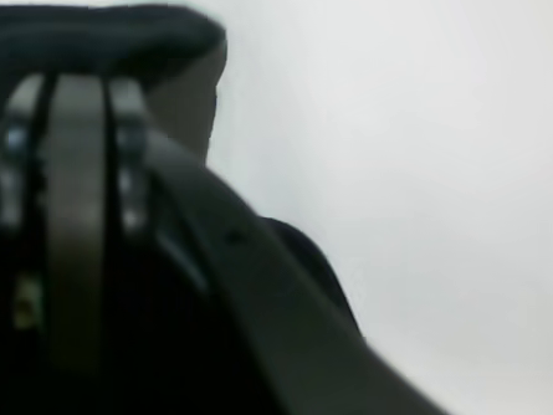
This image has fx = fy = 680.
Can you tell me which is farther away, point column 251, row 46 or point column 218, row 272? point column 251, row 46
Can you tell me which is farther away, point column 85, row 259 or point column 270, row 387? point column 85, row 259
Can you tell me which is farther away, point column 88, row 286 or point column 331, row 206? point column 331, row 206
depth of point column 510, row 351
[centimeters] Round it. 19 centimetres
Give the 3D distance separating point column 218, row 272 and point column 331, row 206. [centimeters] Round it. 11 centimetres
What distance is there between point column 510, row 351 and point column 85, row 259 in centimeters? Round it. 13 centimetres
